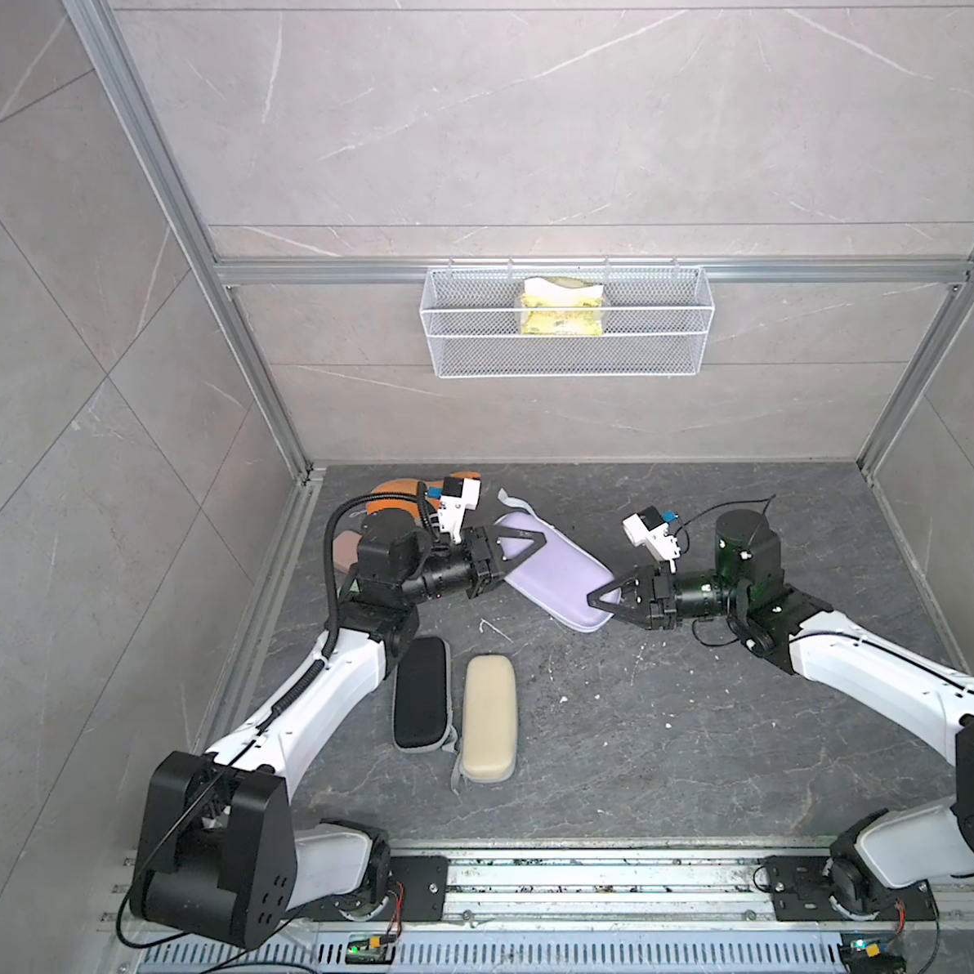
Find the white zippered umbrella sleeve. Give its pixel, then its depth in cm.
(486, 755), 82.2 cm
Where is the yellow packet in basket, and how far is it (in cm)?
(565, 305), 88.9 cm
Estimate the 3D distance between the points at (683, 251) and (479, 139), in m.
0.340
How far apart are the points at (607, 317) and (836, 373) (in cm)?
48.8
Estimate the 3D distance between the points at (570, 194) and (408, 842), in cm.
93.2
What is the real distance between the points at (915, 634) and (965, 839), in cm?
58.1
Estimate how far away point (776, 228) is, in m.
0.897
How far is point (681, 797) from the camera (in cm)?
82.4
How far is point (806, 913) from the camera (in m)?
0.732
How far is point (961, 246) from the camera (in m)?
0.925
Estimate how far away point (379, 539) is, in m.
0.614
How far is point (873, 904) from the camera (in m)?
0.676
